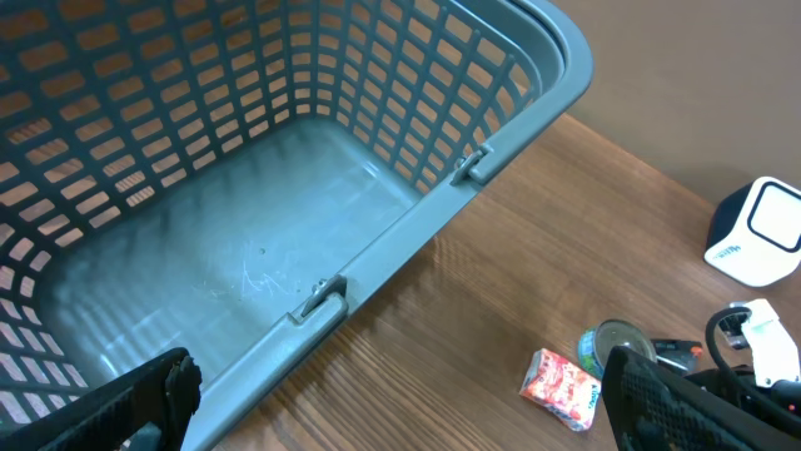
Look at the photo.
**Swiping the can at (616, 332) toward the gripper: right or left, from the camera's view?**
left

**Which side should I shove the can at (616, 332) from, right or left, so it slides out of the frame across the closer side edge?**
left

